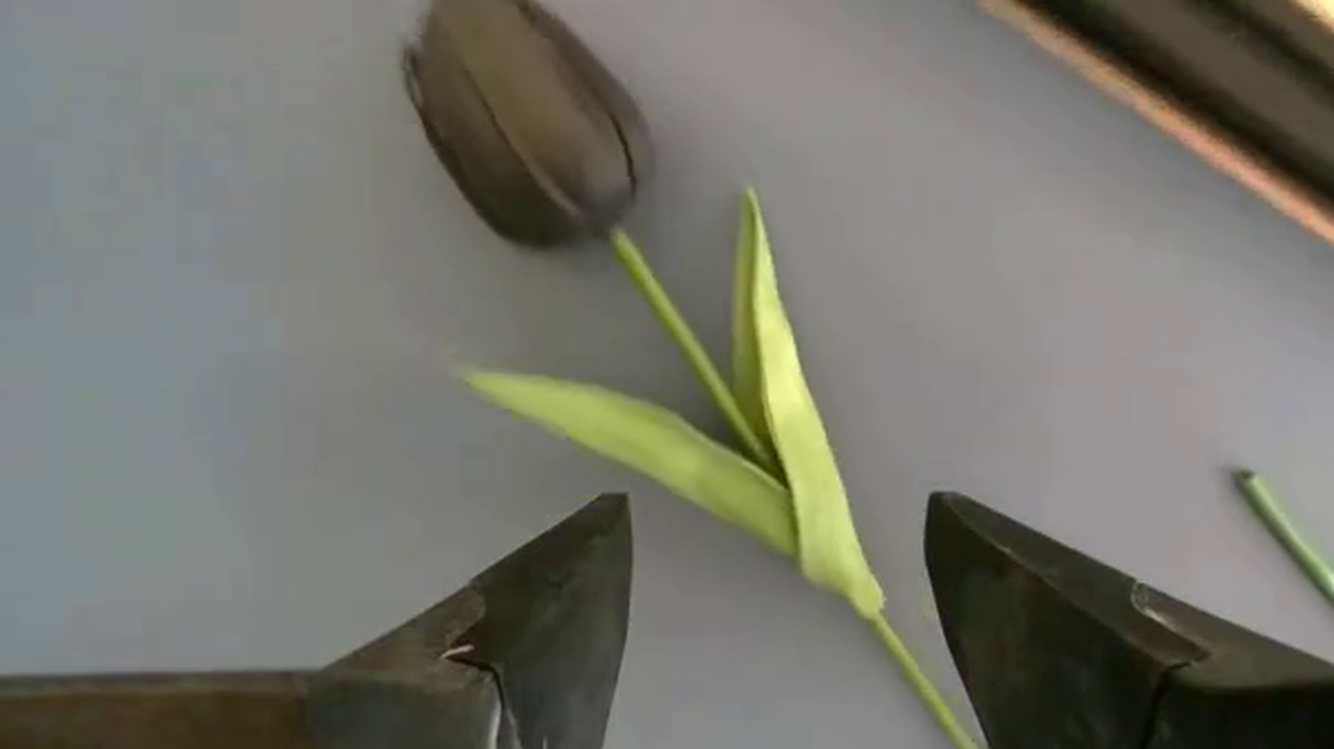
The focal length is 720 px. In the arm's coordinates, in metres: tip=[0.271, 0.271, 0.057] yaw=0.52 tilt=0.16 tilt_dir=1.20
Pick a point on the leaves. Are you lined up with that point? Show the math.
Leaves: pixel (763, 431)
Where the gripper would land: (734, 440)
Error right in the image ≈ 0.006 m
Error up in the image ≈ 0.001 m
Image right, in the arm's axes = (cos(yaw), sin(yaw)) = (cos(0.52), sin(0.52)) = (0.868, 0.497)
Image up, in the arm's axes = (-sin(yaw), cos(yaw)) = (-0.497, 0.868)
Move = error right * image right + error up * image up = 0.006 * (0.868, 0.497) + 0.001 * (-0.497, 0.868) = (0.005, 0.004) m
New position = tip + move = (0.271, 0.271) + (0.005, 0.004) = (0.276, 0.275) m
Distance to move = sqrt(0.005^2 + 0.004^2) = 0.006 m
Lined up (within 0.02 m)? 0.006 < 0.02, so yes
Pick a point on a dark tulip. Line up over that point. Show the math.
Dark tulip: pixel (526, 142)
Where the gripper would land: (734, 440)
Error right in the image ≈ -0.037 m
Error up in the image ≈ 0.058 m
Image right, in the arm's axes = (cos(yaw), sin(yaw)) = (cos(0.52), sin(0.52)) = (0.868, 0.497)
Image up, in the arm's axes = (-sin(yaw), cos(yaw)) = (-0.497, 0.868)
Move = error right * image right + error up * image up = -0.037 * (0.868, 0.497) + 0.058 * (-0.497, 0.868) = (-0.061, 0.032) m
New position = tip + move = (0.271, 0.271) + (-0.061, 0.032) = (0.210, 0.303) m
Distance to move = sqrt((-0.061)^2 + 0.032^2) = 0.069 m
Lined up already (within 0.02 m)? 0.069 >= 0.02, so no
